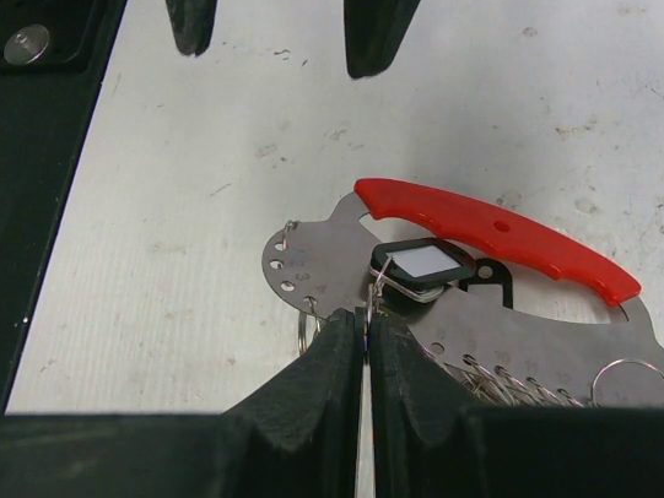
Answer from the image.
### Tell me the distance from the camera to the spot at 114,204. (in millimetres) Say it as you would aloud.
Two hundred eighty-two millimetres.

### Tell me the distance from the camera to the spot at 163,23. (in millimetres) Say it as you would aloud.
Three hundred twenty-six millimetres.

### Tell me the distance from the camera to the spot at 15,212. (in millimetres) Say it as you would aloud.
Two hundred ninety-five millimetres.

